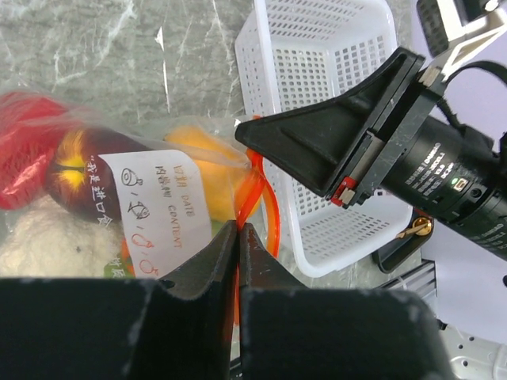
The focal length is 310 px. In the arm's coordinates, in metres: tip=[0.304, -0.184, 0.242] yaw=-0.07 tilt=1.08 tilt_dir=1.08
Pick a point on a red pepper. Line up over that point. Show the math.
Red pepper: at (32, 126)
Going straight down, the gripper lands at: (116, 216)
Offset right in the image: about -0.080 m
Offset up in the image: about 0.075 m
Image right, in the arm's axes = (cos(yaw), sin(yaw)) = (cos(-0.07), sin(-0.07)) = (0.998, -0.070)
Image up, in the arm's axes = (-sin(yaw), cos(yaw)) = (0.070, 0.998)
Move = offset right * image right + offset up * image up = -0.080 * (0.998, -0.070) + 0.075 * (0.070, 0.998) = (-0.075, 0.080) m
Goal = tip + move = (0.304, -0.184) + (-0.075, 0.080) = (0.229, -0.104) m
Length of the move = sqrt((-0.075)^2 + 0.080^2) = 0.110 m
Lined up to begin with (within 0.02 m)? 0.110 >= 0.02, so no
